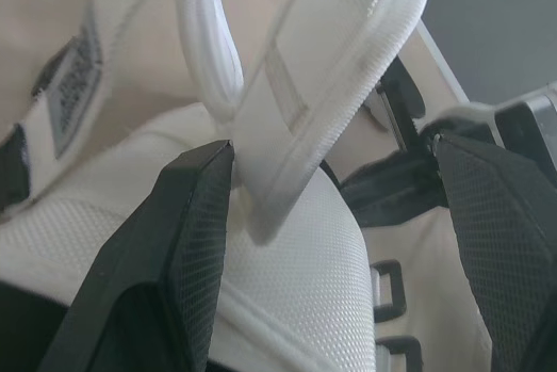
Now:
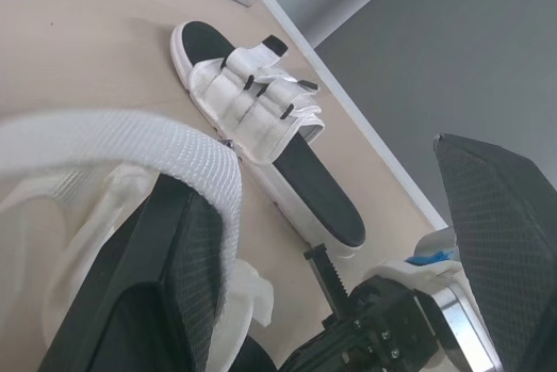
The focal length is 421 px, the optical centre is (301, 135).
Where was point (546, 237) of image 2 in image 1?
on the gripper
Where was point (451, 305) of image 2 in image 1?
[546, 110]
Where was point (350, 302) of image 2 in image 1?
[420, 138]
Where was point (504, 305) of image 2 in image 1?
on the gripper
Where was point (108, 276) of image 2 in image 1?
on the gripper
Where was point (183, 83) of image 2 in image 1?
out of view
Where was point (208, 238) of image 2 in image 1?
on the gripper
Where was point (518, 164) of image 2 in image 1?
on the gripper
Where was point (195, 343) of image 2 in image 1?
on the gripper
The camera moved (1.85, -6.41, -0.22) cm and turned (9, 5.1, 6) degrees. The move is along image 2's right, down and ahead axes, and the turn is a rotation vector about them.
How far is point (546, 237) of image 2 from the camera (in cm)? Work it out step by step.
In image 1: it moves with the camera, so can't triangulate
Estimated depth: about 6.0 cm
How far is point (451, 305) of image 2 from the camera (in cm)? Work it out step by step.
In image 1: (546, 110)
Lens distortion: small
Without the rotation = (546, 110) rotated by (-9, -5.1, -6) degrees = (498, 153)
Shift in y = 153 - 305 = -152 px
Pixels from centre = 153 - 135 = 18 px
Depth = (focal length * move down - pixels from centre * move ahead) / shift = (421 * (-6.41) - 18 * (-0.22)) / (-152) = (-2698.61 - (-3.96)) / (-152) = -2694.65 / (-152) = 17.7 cm
